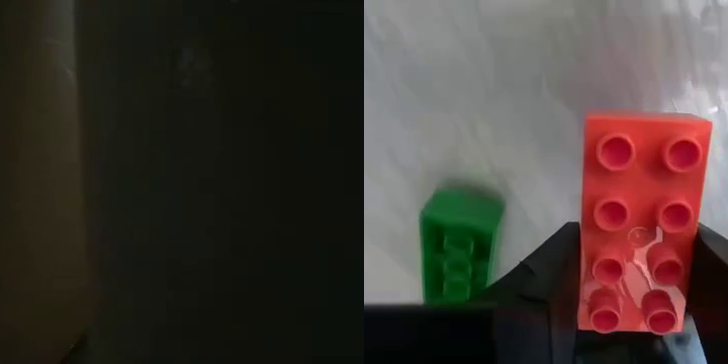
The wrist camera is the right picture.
- Say which is nearer to the lens: the point at <509, 154> or the orange-red block near <643, 217>.
- The orange-red block near <643, 217>, by the look of it.
- From the orange-red block near <643, 217>, how far is the green block near <459, 245>?
- roughly 9.9 centimeters
- Please verify whether the lens is less than 6.5 centimeters from the green block near <459, 245>.
- nope
- What distance is the point at <405, 214> from the camera at?
- I'd estimate 18.0 centimeters.
